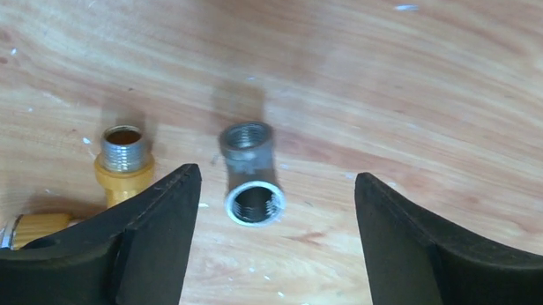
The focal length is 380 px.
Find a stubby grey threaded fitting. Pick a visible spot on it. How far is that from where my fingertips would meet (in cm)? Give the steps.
Where the fingertips would meet: pixel (276, 177), depth: about 14.9 cm
Stubby grey threaded fitting: pixel (254, 201), depth: about 17.5 cm
Ahead = object depth - fingertip depth = 17.5 - 14.9 = 2.6 cm
Right of the fingertips: about -1.0 cm
Down from the fingertips: about 1.4 cm
Distance = sqrt(ahead^2 + right^2 + down^2) = sqrt(2.6^2 + (-1.0)^2 + 1.4^2) = 3.1 cm
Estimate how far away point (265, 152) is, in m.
0.19
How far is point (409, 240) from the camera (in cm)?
8.7
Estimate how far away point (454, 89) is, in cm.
20.4
